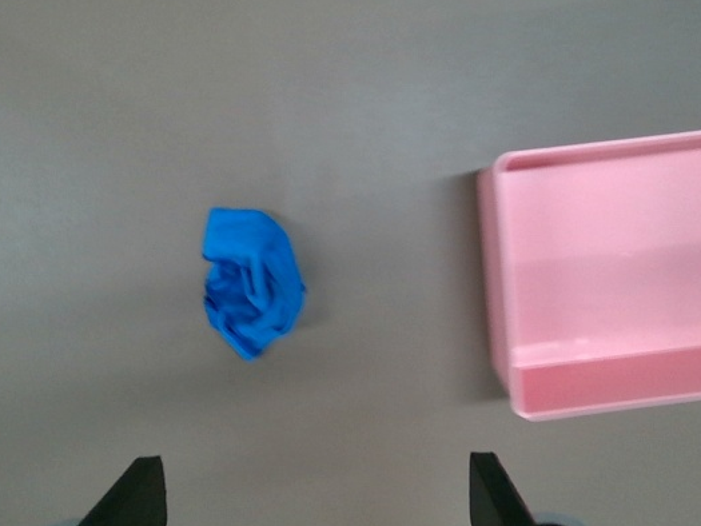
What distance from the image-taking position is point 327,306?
1.758 ft

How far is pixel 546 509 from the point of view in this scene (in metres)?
0.566

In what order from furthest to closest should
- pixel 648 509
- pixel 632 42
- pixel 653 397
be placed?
pixel 648 509, pixel 632 42, pixel 653 397

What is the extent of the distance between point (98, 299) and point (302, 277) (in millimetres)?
214

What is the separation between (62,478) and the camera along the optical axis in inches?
22.08

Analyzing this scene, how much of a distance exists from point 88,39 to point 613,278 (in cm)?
57.2

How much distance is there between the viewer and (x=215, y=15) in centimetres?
49.5

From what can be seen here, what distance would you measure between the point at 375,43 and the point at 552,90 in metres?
0.177

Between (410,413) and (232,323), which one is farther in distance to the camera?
(410,413)

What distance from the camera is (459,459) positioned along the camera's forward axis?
0.558 meters

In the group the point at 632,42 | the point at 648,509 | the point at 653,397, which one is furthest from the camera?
the point at 648,509

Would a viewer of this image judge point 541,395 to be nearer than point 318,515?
Yes

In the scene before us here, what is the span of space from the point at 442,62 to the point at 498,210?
166 millimetres

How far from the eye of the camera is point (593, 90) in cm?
50.4

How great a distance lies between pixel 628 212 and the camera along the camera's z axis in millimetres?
519

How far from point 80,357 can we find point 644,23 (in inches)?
25.89

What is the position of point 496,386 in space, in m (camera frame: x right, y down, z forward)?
(0.155, 0.132, 0.546)

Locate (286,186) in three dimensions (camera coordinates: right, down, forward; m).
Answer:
(-0.064, -0.076, 0.519)

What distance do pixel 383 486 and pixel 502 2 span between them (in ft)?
1.677

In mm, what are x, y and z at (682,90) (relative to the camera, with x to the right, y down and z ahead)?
(325, -169, 504)

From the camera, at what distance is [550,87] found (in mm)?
504

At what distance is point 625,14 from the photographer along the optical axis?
495mm
